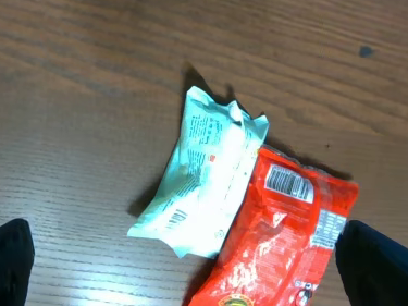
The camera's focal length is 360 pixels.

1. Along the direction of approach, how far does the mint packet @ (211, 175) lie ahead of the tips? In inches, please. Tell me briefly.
Roughly 6.1 inches.
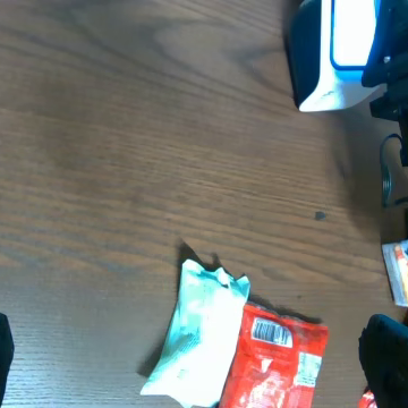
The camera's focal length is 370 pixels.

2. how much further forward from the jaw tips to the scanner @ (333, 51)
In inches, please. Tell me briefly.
Roughly 13.5 inches.
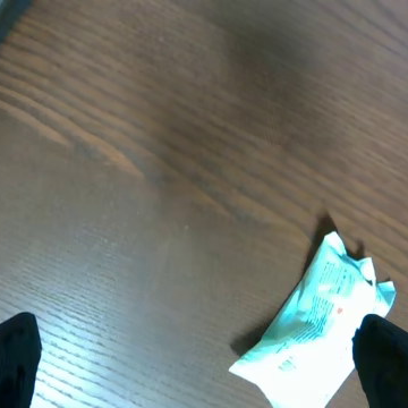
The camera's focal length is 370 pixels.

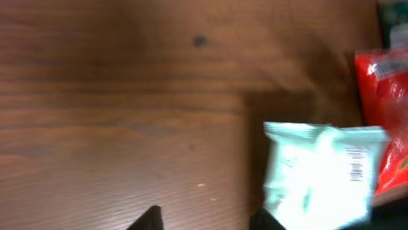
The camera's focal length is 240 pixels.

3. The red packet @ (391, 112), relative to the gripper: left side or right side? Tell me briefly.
Looks like right.
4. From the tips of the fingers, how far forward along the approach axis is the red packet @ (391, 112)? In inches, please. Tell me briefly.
6.7 inches in the pointing direction.
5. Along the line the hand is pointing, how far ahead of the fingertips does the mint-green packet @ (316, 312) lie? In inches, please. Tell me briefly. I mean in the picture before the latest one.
5.4 inches more.
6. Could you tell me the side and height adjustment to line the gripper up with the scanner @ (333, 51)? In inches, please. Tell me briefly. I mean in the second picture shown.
It needs 6.2 inches right and 1.9 inches up.
